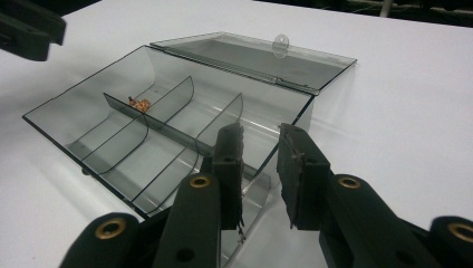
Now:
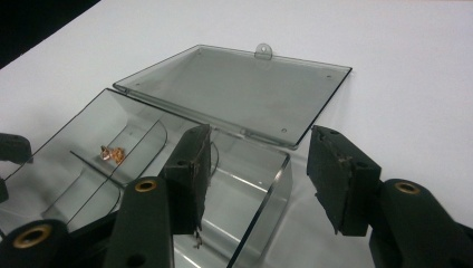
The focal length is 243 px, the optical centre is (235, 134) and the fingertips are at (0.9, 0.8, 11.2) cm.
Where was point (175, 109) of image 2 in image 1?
[214, 63]
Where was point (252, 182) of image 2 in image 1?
[268, 127]
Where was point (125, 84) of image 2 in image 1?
[161, 45]
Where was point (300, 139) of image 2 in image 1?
[321, 88]
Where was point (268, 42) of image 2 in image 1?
[286, 34]
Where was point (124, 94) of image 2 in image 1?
[162, 50]
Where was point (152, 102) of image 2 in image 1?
[190, 57]
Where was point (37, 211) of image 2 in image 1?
[63, 142]
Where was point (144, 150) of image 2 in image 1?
[169, 104]
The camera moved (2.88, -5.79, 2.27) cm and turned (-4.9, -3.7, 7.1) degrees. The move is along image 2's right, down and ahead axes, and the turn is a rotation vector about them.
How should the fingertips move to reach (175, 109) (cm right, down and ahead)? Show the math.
In image 1: (214, 63)
Lens distortion: small
Corrected for the turn = (214, 63) rotated by (4.9, 3.7, -7.1) degrees = (219, 43)
Parallax in y = 43 − 109 = -66 px
Pixels from centre = 43 − 134 = -91 px
Depth = (focal length × move down − pixels from centre × move ahead) / parallax = (243 × (-5.79) − (-91) × 2.27) / (-66) = (-1406.97 − (-206.57)) / (-66) = -1200.4 / (-66) = 18.2 cm
Right of the camera = (x − centre x) × depth / focal length = (175 − 235) × 18.2 / 243 = -4.5 cm
Down from the camera = (y − centre y) × depth / focal length = (109 − 134) × 18.2 / 243 = -1.9 cm
Offset = (right, down, depth) − fingertips = (-4.5, -1.9, 18.2) − (0.9, 0.8, 11.2) = (-5.4, -2.7, 7.0) cm
Would the fingertips close on that exact spot? no
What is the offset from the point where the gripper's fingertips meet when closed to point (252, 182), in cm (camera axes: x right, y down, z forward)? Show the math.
In image 1: (268, 127)
Lens distortion: small
Corrected for the turn = (268, 127) rotated by (4.9, 3.7, -7.1) degrees = (282, 101)
Parallax in y = 101 − 182 = -81 px
Pixels from centre = 101 − 134 = -33 px
Depth = (focal length × move down − pixels from centre × move ahead) / parallax = (243 × (-5.79) − (-33) × 2.27) / (-81) = (-1406.97 − (-74.91)) / (-81) = -1332.06 / (-81) = 16.4 cm
Right of the camera = (x − centre x) × depth / focal length = (252 − 235) × 16.4 / 243 = 1.1 cm
Down from the camera = (y − centre y) × depth / focal length = (182 − 134) × 16.4 / 243 = 3.2 cm
Offset = (right, down, depth) − fingertips = (1.1, 3.2, 16.4) − (0.9, 0.8, 11.2) = (0.2, 2.4, 5.2) cm
Would the fingertips close on that exact spot? no
